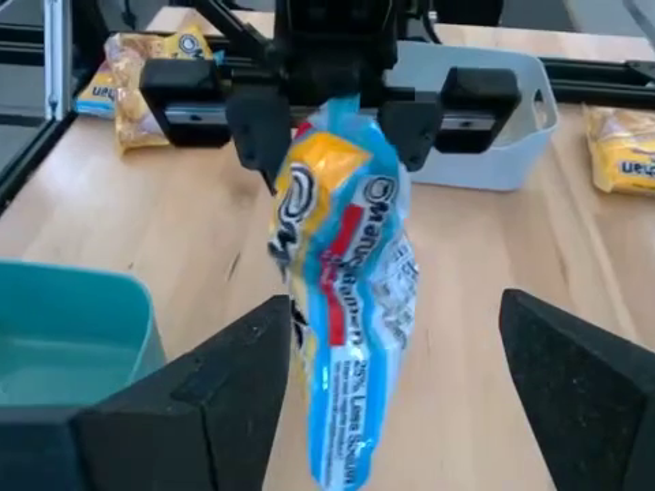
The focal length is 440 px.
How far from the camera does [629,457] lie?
6.3 centimetres

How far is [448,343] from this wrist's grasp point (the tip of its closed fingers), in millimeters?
251

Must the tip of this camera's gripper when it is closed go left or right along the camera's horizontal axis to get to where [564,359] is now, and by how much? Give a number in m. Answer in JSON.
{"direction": "right", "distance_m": 0.027}

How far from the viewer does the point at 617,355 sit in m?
0.069

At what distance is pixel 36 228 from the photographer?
416mm

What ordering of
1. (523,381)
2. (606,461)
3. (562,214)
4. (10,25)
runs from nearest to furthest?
(606,461) → (523,381) → (562,214) → (10,25)

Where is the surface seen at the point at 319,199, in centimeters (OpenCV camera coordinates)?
(-0.2, -1.1, 11.0)

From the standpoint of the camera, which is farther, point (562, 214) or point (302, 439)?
point (562, 214)

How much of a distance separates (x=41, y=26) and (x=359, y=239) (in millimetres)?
677

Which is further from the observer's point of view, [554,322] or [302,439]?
[302,439]

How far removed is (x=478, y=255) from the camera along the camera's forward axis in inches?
15.52

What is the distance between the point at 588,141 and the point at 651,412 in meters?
0.498

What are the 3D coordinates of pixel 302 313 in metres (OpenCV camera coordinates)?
(-0.007, 0.018, 0.120)

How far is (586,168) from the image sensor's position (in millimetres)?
467

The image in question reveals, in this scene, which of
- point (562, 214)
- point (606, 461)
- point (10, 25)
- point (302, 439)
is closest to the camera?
point (606, 461)

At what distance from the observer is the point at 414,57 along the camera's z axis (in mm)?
492

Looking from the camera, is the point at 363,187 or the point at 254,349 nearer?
the point at 254,349

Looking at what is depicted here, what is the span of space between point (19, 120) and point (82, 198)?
0.545 feet

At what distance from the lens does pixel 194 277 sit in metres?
0.381

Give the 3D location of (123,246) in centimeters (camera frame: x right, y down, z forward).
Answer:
(-18.0, 0.1, 40.2)

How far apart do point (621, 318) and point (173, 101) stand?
365 millimetres

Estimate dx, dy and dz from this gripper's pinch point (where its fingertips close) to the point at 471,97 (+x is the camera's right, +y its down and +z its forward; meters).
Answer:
(0.055, -0.091, 0.106)

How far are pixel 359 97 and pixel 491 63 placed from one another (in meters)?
0.314

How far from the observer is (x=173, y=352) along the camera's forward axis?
33.8 cm

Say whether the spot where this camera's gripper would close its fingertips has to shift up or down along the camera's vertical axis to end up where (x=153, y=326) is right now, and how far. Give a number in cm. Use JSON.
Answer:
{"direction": "down", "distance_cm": 2.8}

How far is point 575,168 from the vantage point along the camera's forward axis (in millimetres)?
467

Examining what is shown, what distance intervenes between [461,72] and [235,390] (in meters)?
0.195
